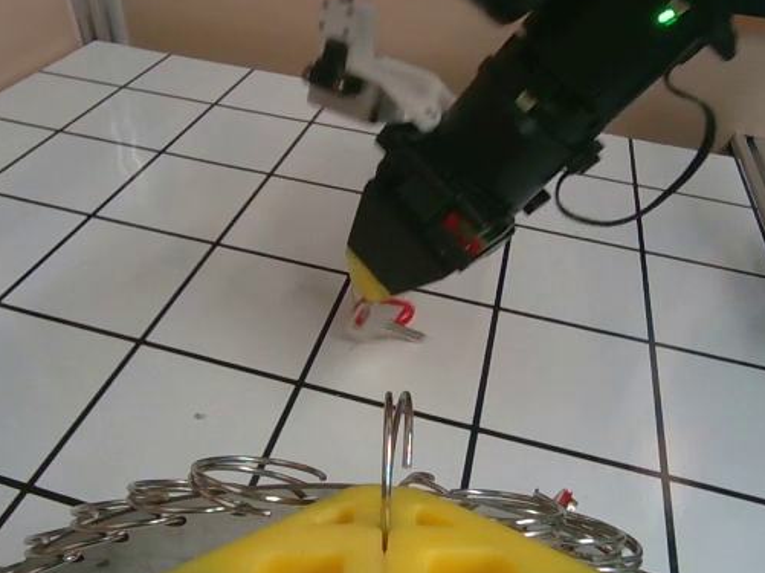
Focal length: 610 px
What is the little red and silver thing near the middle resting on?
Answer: On the white tiled surface
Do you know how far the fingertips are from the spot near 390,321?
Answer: ~279 millimetres.
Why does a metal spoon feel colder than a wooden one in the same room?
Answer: Metal conducts heat away from your hand faster than wood does.
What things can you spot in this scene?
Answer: Black robot arm, yellow gripper, metal wire loops, white tiles, small red and silver item
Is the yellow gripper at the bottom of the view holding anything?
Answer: It has a thin, bent metal wire hook sticking up from its yellow tip.
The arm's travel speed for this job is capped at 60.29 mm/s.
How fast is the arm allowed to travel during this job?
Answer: The arm may travel at up to 60.29 mm/s.
